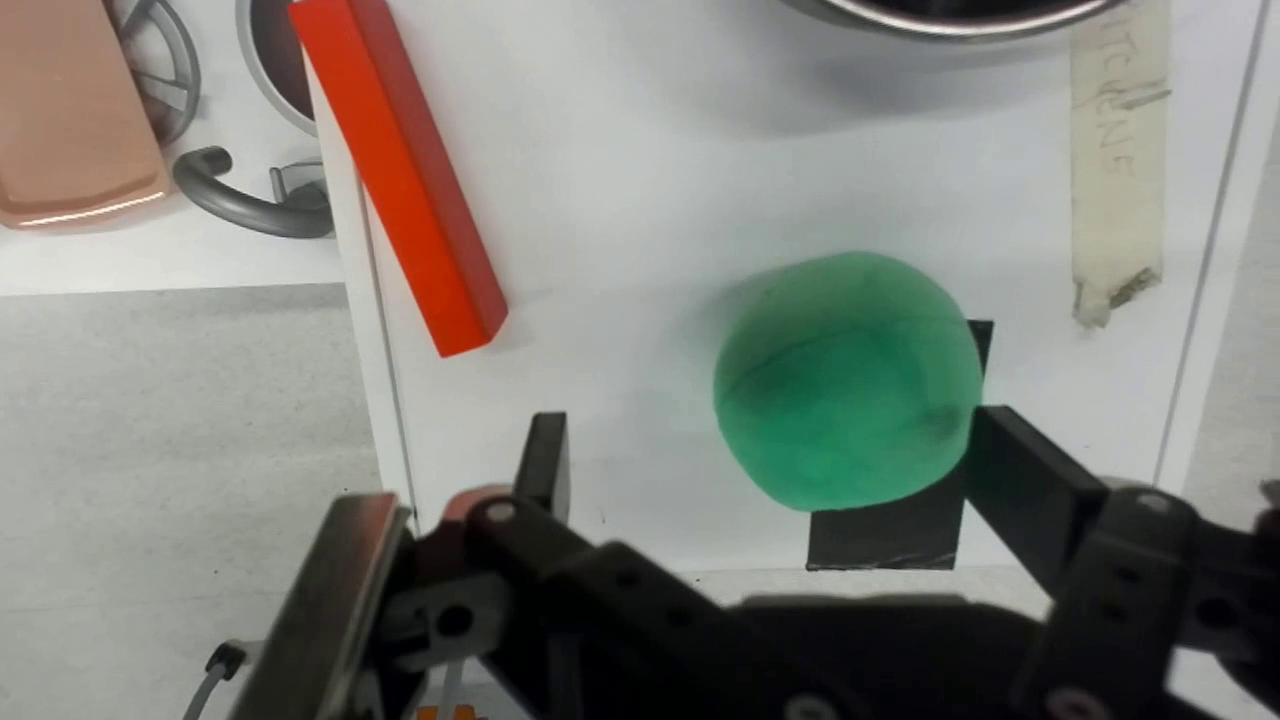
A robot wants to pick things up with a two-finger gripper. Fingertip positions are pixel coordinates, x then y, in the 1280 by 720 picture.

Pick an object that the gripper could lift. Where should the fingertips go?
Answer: [[687, 451], [994, 282]]

